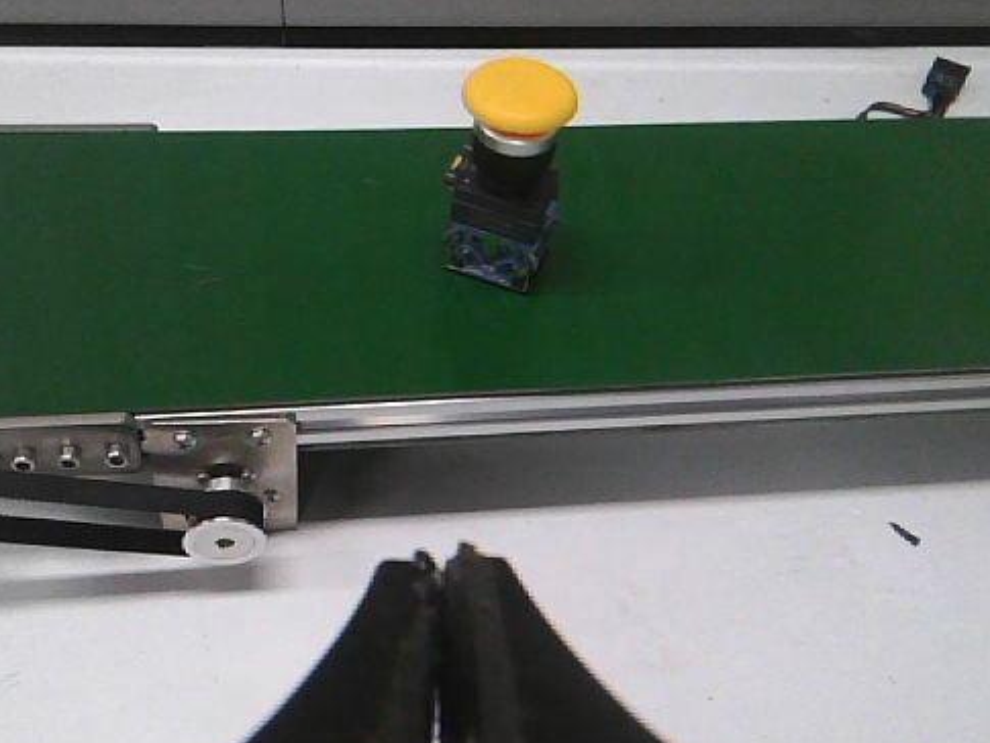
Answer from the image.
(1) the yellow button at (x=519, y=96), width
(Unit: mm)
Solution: I'd put it at 36 mm.
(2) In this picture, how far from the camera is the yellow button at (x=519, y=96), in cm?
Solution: The camera is 31.9 cm from the yellow button at (x=519, y=96).
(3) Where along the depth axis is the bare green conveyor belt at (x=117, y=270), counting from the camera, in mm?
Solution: About 366 mm.
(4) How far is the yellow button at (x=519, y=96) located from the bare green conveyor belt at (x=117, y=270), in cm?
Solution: That's roughly 15.9 cm.
